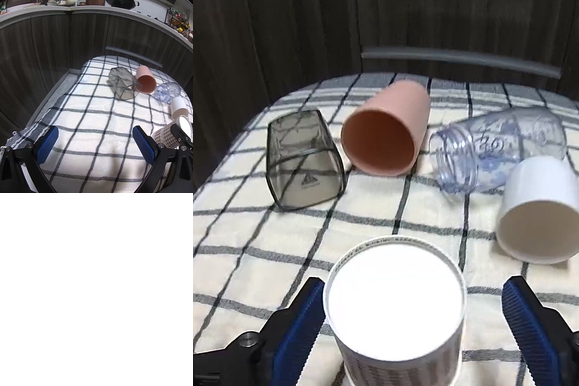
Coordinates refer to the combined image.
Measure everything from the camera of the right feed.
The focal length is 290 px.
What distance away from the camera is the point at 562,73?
675 millimetres

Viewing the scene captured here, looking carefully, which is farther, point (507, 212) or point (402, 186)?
point (402, 186)

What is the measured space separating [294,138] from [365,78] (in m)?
0.278

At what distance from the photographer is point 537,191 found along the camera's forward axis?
0.172 meters

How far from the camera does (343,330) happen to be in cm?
8.9

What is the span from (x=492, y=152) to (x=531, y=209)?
0.072 metres

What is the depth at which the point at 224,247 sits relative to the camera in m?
0.234

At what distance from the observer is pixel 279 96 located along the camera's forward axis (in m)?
0.985

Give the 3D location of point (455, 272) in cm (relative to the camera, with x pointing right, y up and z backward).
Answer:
(2.6, -3.0, -10.3)

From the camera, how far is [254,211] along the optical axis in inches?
10.44

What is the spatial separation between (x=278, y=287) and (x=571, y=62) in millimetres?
874

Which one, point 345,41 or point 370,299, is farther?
point 345,41

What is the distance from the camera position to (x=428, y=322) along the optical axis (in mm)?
90

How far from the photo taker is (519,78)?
727mm

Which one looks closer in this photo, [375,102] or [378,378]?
[378,378]

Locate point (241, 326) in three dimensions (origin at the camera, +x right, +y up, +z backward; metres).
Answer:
(-0.110, -0.096, -0.180)

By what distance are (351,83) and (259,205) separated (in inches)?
11.28
